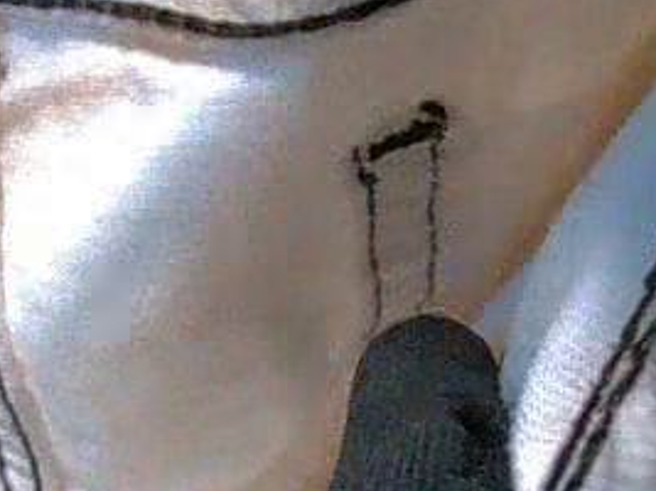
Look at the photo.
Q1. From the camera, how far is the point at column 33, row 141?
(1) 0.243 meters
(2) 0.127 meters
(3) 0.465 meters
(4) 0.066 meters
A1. 2

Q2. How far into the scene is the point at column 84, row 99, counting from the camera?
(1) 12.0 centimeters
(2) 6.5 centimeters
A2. 1

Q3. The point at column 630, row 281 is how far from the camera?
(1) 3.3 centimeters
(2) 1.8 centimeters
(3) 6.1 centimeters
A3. 3

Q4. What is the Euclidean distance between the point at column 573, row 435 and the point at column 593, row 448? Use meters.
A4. 0.002 meters

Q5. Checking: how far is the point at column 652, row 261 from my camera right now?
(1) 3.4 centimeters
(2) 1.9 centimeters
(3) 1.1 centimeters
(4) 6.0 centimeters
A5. 4

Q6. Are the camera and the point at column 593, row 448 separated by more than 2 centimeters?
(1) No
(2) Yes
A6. 2

